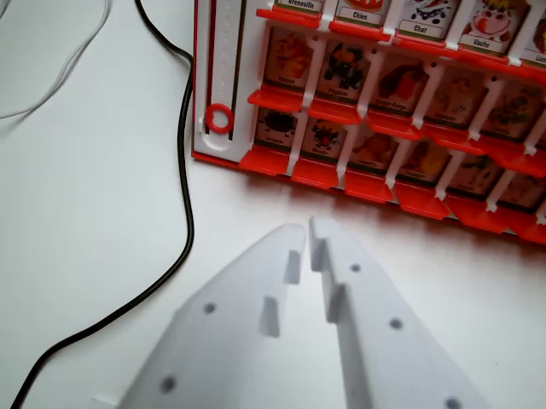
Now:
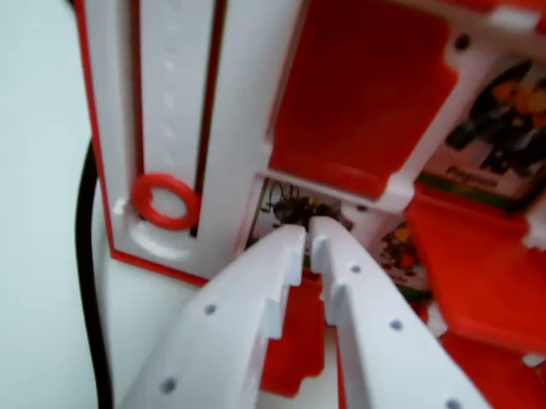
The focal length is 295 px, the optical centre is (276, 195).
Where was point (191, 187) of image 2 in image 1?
[230, 109]
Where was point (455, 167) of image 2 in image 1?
[331, 88]
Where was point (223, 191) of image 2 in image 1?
[243, 107]
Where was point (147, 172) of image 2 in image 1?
[211, 103]
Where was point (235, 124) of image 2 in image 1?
[247, 75]
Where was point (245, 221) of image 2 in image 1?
[253, 123]
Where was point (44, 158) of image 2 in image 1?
[152, 116]
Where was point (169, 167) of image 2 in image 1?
[221, 100]
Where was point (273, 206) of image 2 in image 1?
[265, 118]
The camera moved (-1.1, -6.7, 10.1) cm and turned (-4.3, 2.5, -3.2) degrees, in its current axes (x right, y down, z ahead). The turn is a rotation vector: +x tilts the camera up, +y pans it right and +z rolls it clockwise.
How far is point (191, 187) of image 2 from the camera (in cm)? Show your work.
Same point in image 1: (230, 109)
Lens distortion: small
Corrected for the turn = (230, 109) rotated by (4.3, -2.5, 3.2) degrees = (221, 81)
Parallax in y = 81 - 187 = -106 px
Pixels from centre = 81 - 195 = -114 px
Depth = (focal length · move down - pixels from centre · move ahead) / parallax = (295 · (-6.7) - (-114) · 10.1) / (-106) = (-1976.5 - (-1151.4)) / (-106) = -825.1 / (-106) = 7.8 cm
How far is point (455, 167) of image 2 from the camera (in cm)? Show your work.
Same point in image 1: (331, 88)
Lens distortion: small
Corrected for the turn = (331, 88) rotated by (4.3, -2.5, 3.2) degrees = (326, 66)
Parallax in x = 326 - 455 = -129 px
Pixels from centre = 326 - 276 = 50 px
Depth = (focal length · move right - pixels from centre · move ahead) / parallax = (295 · (-1.1) - 50 · 10.1) / (-129) = (-324.5 - 505) / (-129) = -829.5 / (-129) = 6.4 cm
